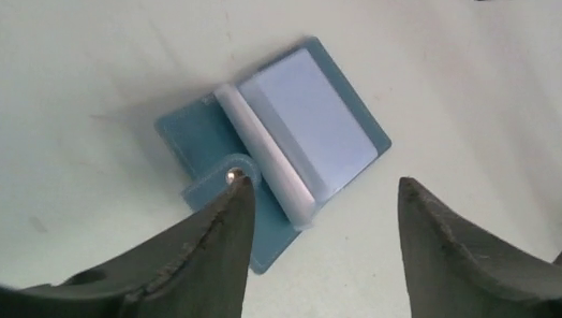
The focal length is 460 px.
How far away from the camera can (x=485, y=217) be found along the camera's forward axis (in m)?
0.38

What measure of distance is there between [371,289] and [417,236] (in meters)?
0.23

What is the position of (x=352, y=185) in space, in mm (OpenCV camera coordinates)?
(53, 19, 338)

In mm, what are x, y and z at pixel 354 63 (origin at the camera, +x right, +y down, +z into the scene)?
(60, -77, 364)

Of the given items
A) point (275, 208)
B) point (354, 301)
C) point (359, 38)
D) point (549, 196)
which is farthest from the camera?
point (549, 196)

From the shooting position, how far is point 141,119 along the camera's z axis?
11.38 inches

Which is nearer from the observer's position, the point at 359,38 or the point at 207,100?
the point at 207,100

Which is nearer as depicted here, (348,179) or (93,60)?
(93,60)

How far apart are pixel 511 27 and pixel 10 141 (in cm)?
45.6

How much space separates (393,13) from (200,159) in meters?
0.24

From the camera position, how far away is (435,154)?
0.38 meters

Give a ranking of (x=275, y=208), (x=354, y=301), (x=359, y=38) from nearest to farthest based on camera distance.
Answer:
(x=275, y=208) < (x=354, y=301) < (x=359, y=38)

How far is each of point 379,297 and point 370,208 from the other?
0.06 meters

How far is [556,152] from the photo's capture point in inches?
17.35

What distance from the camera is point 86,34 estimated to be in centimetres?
28.8

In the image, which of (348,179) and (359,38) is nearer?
(348,179)

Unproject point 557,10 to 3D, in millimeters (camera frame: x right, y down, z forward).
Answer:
(328, -176, 504)

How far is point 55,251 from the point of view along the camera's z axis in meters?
0.26

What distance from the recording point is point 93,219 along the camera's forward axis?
267mm

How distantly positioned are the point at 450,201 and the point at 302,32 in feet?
0.60

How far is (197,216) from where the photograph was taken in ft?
0.37

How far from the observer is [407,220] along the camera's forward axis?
4.93 inches

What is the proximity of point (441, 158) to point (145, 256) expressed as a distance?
331mm
